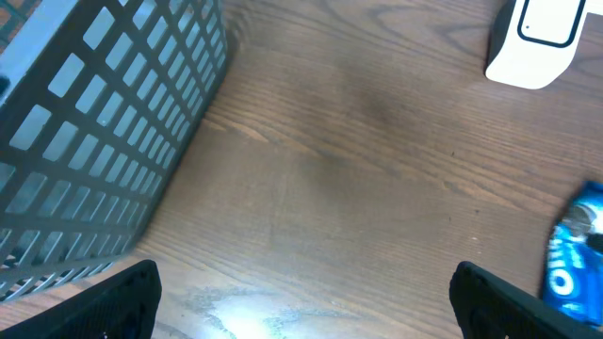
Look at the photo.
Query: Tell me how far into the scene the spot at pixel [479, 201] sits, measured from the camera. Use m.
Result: 0.402 meters
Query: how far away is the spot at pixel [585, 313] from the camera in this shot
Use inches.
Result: 13.8 inches
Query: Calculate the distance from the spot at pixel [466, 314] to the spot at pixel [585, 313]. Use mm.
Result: 403 millimeters
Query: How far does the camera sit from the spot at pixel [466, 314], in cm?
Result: 8.8 centimeters
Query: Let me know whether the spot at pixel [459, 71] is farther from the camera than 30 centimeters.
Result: Yep
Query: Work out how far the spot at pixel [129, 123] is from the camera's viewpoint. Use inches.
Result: 10.0 inches
